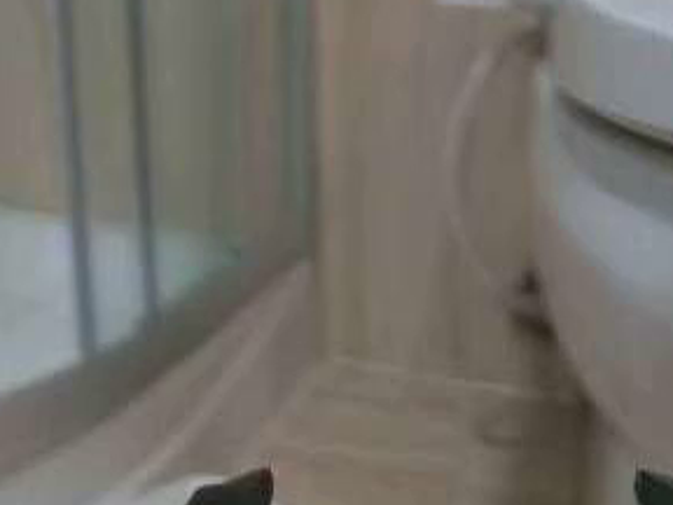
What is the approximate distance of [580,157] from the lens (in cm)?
46.8

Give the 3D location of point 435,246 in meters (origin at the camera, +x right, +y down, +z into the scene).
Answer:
(0.152, -0.008, 1.143)

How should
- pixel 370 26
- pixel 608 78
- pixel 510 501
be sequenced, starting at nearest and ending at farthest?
pixel 608 78, pixel 510 501, pixel 370 26

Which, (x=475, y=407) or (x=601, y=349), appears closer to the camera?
(x=601, y=349)

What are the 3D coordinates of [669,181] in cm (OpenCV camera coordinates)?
(18.0, -2.9, 39.3)

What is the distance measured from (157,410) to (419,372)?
47.2cm

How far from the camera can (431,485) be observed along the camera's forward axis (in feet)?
3.21

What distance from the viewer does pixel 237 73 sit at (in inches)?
46.52

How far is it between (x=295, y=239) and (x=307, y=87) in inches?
6.80

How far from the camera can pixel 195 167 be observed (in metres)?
1.23

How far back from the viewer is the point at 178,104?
3.968ft

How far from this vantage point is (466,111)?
1.07 metres

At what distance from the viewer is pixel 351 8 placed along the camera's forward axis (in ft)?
3.65

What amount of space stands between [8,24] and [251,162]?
1.498 ft

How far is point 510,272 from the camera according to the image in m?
1.11

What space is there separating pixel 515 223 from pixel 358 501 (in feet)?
1.24

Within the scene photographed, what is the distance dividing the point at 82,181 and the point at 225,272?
0.24m

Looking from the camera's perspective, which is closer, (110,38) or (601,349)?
(601,349)

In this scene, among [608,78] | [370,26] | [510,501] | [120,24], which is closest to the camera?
[608,78]

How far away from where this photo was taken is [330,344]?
4.075ft

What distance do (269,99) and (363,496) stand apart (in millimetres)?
470

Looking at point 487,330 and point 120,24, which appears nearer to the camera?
point 120,24

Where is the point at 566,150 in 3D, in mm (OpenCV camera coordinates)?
(152, -51, 488)
